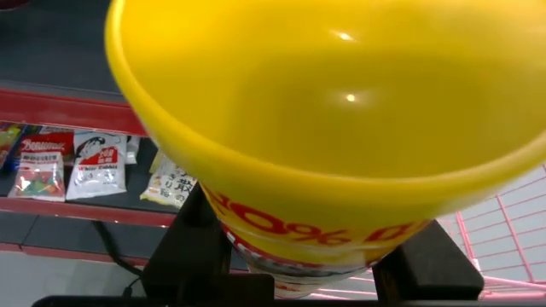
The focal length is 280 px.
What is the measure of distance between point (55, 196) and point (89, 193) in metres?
0.08

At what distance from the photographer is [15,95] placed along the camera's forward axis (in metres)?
0.31

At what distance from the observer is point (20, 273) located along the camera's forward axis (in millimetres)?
1015

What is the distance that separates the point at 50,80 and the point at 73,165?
0.46 metres

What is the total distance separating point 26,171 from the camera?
67.2cm

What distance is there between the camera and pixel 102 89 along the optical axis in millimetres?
314

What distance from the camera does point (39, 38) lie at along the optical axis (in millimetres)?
351

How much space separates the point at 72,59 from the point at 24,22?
4.09 inches

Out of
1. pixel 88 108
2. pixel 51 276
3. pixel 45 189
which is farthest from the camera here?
pixel 51 276

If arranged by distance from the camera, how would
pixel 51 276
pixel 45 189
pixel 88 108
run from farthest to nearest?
pixel 51 276 → pixel 45 189 → pixel 88 108

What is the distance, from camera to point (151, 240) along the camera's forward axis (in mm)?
1020

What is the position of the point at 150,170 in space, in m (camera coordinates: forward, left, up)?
(0.712, 0.311, -0.040)

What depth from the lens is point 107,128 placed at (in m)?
0.33

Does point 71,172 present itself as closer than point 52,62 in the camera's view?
No

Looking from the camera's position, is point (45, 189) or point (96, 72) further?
point (45, 189)

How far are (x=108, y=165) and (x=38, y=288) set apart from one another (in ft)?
2.30

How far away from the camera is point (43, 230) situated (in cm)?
100.2

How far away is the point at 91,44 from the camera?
35.3 centimetres

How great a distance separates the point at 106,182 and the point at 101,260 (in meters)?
0.51

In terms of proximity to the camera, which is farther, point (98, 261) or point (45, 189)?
point (98, 261)

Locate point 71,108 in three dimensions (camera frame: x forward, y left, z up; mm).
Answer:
(316, 228, 52)

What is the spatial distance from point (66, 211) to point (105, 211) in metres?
0.10

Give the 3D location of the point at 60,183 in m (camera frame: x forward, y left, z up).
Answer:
(0.671, 0.509, -0.070)
